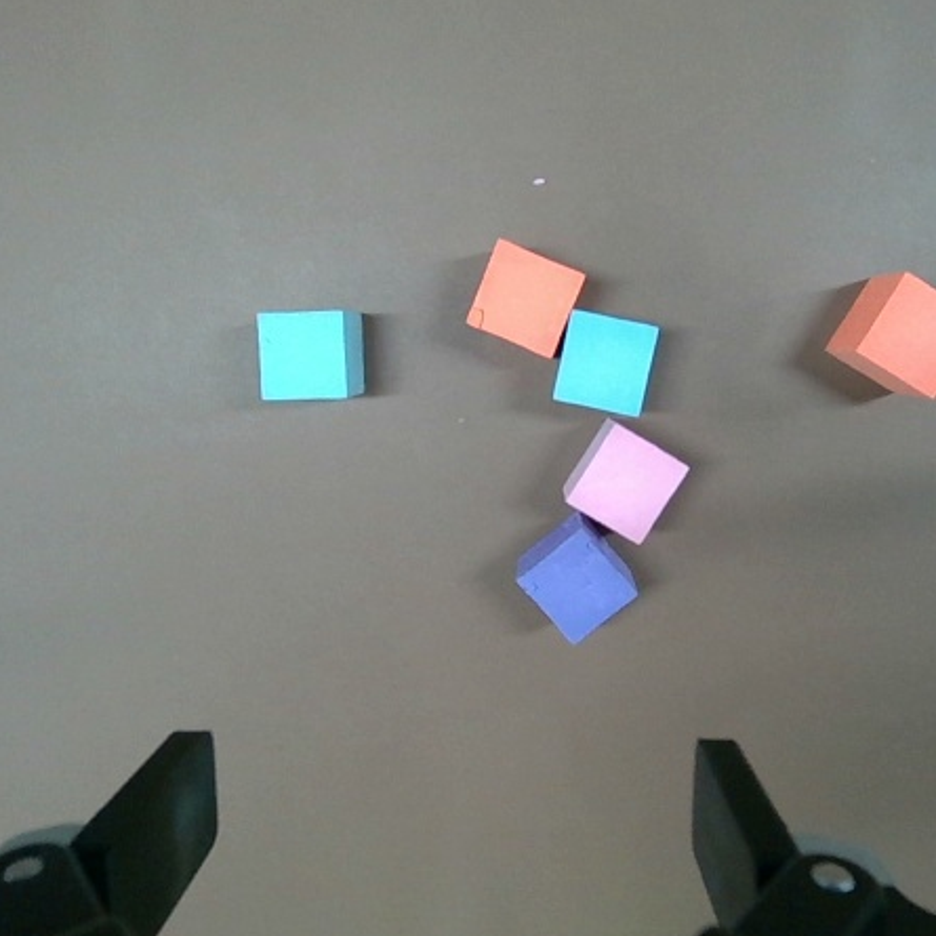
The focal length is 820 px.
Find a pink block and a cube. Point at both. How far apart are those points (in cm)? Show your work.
Pink block: pixel (623, 478), depth ≈ 55.4 cm
Cube: pixel (573, 573), depth ≈ 56.7 cm
Difference across the image ≈ 7.4 cm
Depth difference = 56.7 − 55.4 = 1.3 cm
Straight-line distance = √(difference across the image² + depth difference²) = √(7.4² + 1.3²) = 7.5 cm
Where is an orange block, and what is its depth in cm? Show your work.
Pixel: (905, 335)
Opposite edges: (875, 380), (934, 288)
Size in pixels = √((934 − 875)² + (380 − 288)²) = 109 px
Actual size ≈ 6.9 cm
Depth = focal length × actual size ÷ size in pixels = 820 × 6.9 ÷ 109 = 51.9 cm
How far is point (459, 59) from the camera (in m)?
0.573
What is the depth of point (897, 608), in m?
0.621
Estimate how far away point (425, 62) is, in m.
0.575
